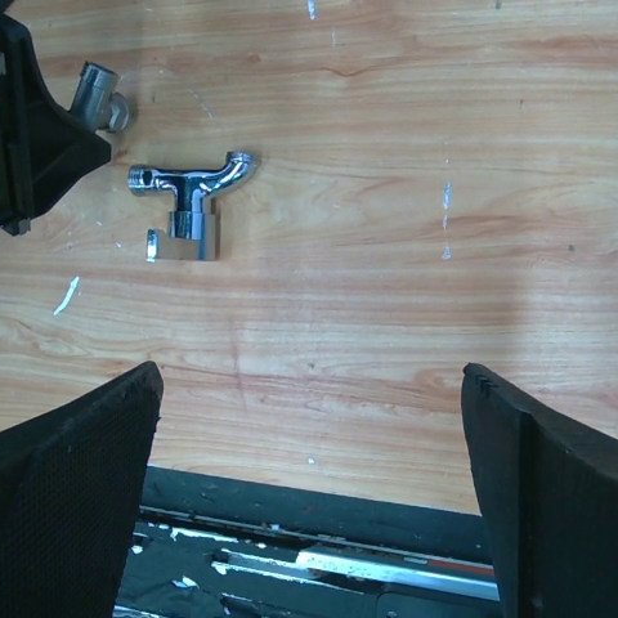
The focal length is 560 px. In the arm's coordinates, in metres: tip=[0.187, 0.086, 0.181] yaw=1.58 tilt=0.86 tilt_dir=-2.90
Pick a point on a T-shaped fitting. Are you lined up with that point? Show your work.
T-shaped fitting: pixel (186, 243)
Going straight down, the gripper lands at: (406, 329)
Gap right in the picture ~ -0.126 m
Gap up in the picture ~ 0.049 m
Picture right, in the arm's axes = (cos(yaw), sin(yaw)) = (cos(1.58), sin(1.58)) = (-0.009, 1.000)
Picture up, in the arm's axes = (-sin(yaw), cos(yaw)) = (-1.000, -0.009)
Move = gap right * picture right + gap up * picture up = -0.126 * (-0.009, 1.000) + 0.049 * (-1.000, -0.009) = (-0.048, -0.126) m
Target = tip + move = (0.187, 0.086) + (-0.048, -0.126) = (0.139, -0.040) m
Length of the move = sqrt((-0.048)**2 + (-0.126)**2) = 0.135 m
Lined up (within 0.02 m)? 0.135 >= 0.02, so no
